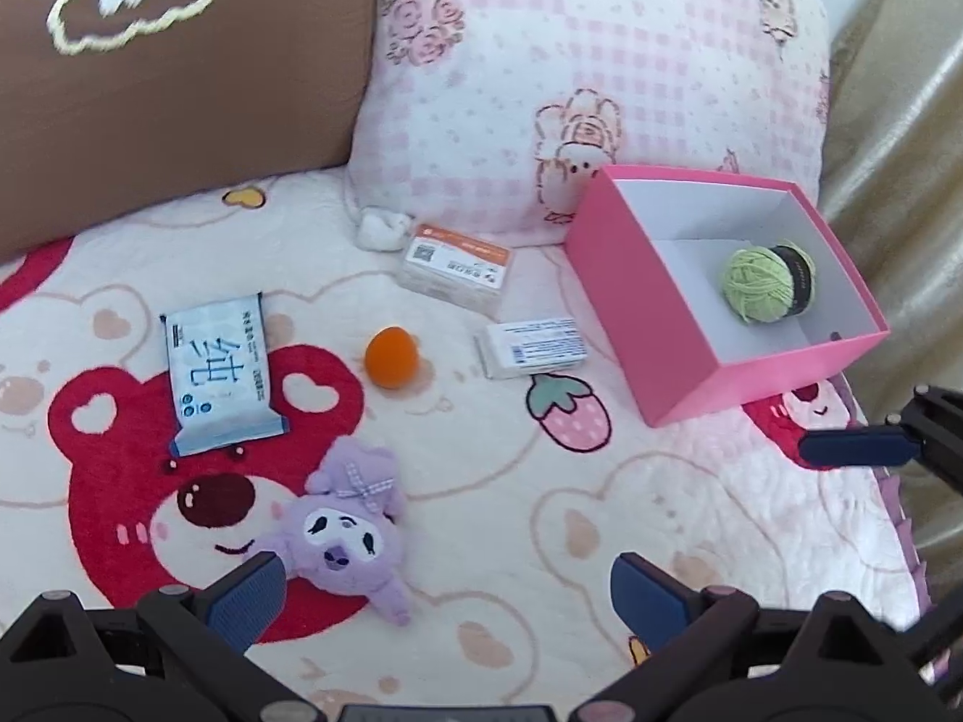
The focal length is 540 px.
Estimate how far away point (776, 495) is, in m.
0.43
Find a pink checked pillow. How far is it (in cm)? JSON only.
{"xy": [592, 87], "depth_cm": 41.0}
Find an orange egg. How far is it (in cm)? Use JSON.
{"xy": [393, 357], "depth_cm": 38.2}
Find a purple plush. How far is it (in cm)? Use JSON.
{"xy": [342, 533], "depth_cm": 31.9}
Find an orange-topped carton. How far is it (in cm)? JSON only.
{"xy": [458, 265], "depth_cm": 42.4}
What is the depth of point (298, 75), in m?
0.37
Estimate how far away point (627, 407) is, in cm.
43.9
